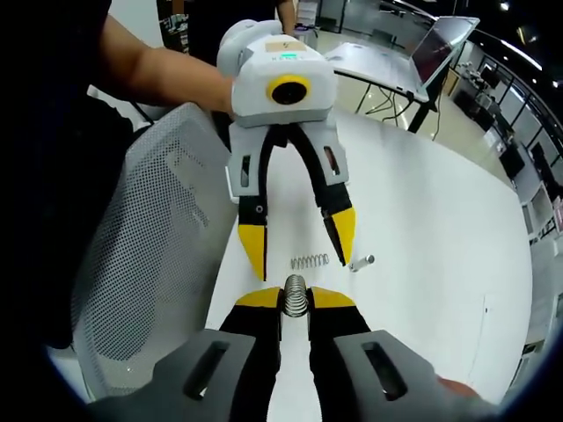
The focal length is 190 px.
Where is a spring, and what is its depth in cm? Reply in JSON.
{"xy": [311, 261], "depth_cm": 25.7}
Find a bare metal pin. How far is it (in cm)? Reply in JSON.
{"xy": [368, 259], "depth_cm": 20.3}
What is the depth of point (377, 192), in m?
0.32
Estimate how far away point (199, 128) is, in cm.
21.2
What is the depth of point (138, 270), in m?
0.15
